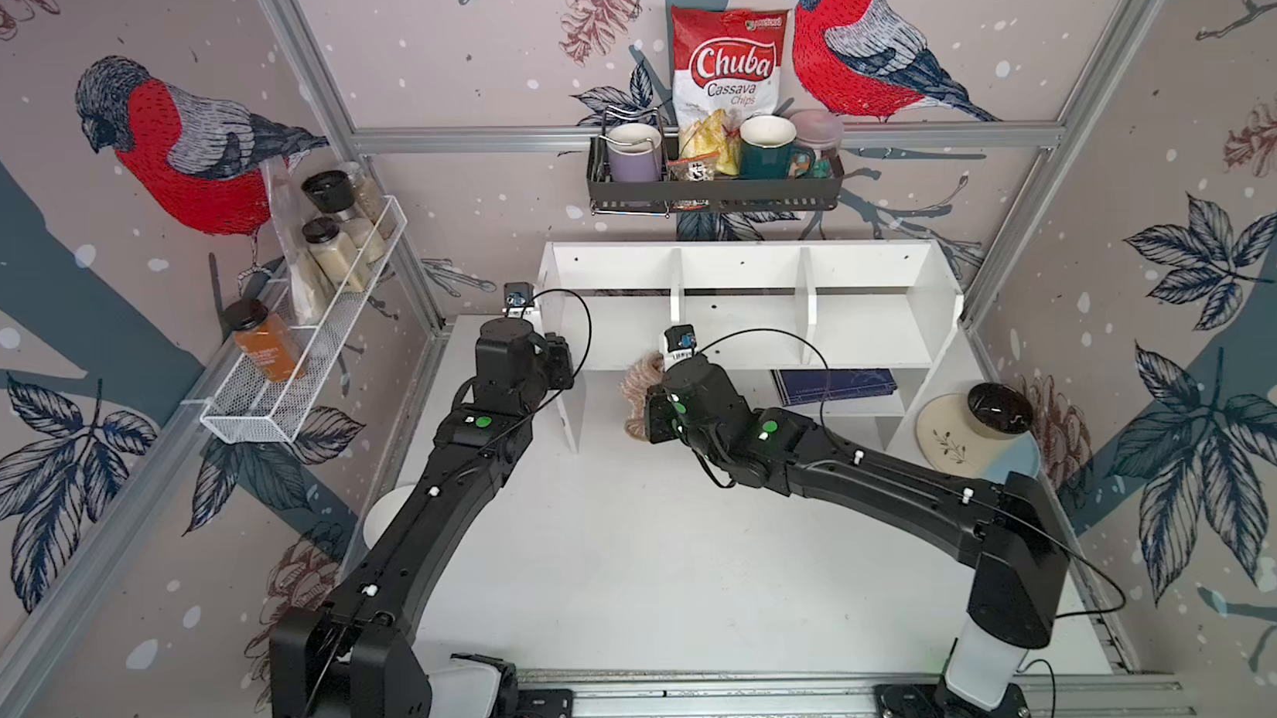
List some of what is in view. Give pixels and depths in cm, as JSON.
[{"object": "clear plastic bag", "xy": [306, 303], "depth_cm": 71.4}, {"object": "green mug", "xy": [768, 148], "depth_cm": 81.7}, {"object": "lilac mug", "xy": [634, 148], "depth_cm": 81.6}, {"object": "aluminium mounting rail", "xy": [802, 716], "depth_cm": 76.1}, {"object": "pink lidded jar", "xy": [820, 132], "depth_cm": 85.7}, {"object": "red Chuba chips bag", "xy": [733, 66], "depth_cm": 80.2}]
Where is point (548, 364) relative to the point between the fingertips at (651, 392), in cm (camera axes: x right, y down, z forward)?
-12.7, -4.0, -9.0
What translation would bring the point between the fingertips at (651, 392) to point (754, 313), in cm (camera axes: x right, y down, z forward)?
16.0, -12.1, 8.8
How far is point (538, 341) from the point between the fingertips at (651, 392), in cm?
23.1
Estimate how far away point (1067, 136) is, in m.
0.934
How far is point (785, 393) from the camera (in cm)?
92.4
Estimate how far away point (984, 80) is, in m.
0.915
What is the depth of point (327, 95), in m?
0.871
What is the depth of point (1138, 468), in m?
0.835
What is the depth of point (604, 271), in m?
0.866
